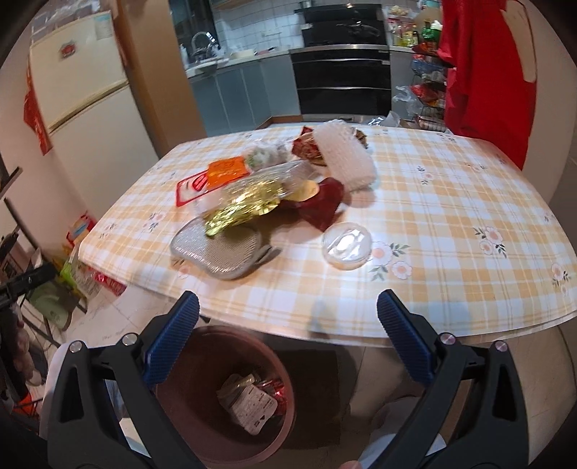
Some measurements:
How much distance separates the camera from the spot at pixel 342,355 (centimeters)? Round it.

I'd estimate 60 cm.

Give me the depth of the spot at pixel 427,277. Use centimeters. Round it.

I'd say 23 cm.

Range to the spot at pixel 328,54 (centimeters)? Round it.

It's roughly 148 cm from the lens.

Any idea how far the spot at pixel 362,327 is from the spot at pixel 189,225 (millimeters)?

It comes to 300 mm.

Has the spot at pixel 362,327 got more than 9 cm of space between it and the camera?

yes

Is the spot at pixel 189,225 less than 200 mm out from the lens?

no

